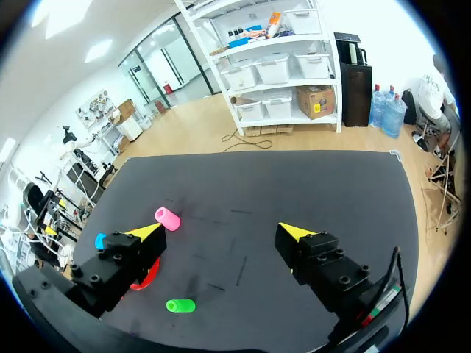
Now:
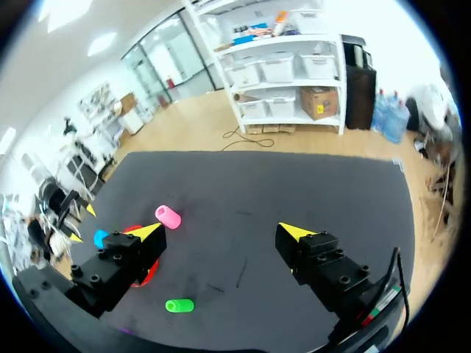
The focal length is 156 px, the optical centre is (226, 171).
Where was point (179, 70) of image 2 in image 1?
[177, 76]
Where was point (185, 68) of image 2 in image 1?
[182, 73]
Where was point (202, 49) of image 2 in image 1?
[198, 54]
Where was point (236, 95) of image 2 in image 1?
[233, 98]
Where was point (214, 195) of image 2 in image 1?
[213, 196]
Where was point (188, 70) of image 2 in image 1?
[185, 75]
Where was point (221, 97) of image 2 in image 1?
[218, 101]
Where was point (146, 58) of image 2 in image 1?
[143, 64]
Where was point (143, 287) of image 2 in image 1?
[144, 289]
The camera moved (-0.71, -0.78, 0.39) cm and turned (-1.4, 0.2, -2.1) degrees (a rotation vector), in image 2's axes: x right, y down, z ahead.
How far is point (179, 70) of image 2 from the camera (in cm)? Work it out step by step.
Match in image 1: (177, 76)
Lens distortion: too large to triangulate
Depth by eye: about 318.8 cm
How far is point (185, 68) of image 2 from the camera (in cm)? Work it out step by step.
Match in image 1: (182, 73)
Lens distortion: too large to triangulate
Depth by eye: about 309.0 cm
